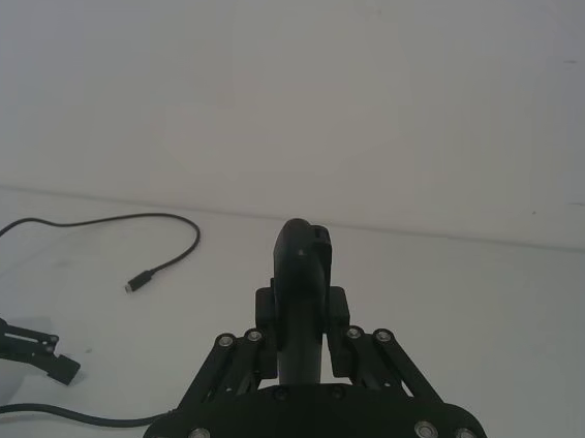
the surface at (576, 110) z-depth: 49.1 cm
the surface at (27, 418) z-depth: 29.4 cm
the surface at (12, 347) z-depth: 29.1 cm
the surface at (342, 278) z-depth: 47.8 cm
